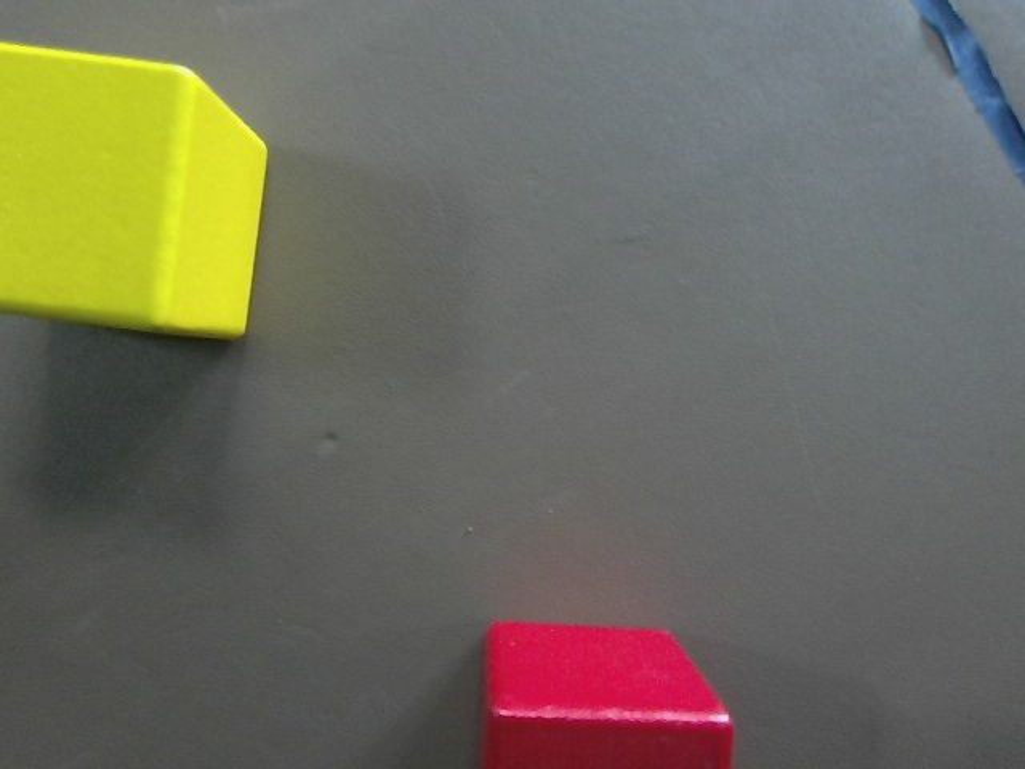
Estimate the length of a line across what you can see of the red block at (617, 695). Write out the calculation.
Physical span ≈ 4.9 cm
Edge pixels: (486, 695), (716, 695)
Span in pixels = 716 − 486 = 230 px
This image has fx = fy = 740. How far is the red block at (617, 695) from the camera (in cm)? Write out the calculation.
Distance from the camera = focal length × physical span / span in pixels = 740 × 4.9 / 230 = 15.8 cm
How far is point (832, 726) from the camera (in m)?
0.202
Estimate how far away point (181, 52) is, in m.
0.186
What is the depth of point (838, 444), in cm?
20.0
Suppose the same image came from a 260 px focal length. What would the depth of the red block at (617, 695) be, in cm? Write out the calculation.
Distance from the camera = focal length × physical span / span in pixels = 260 × 4.9 / 230 = 5.5 cm
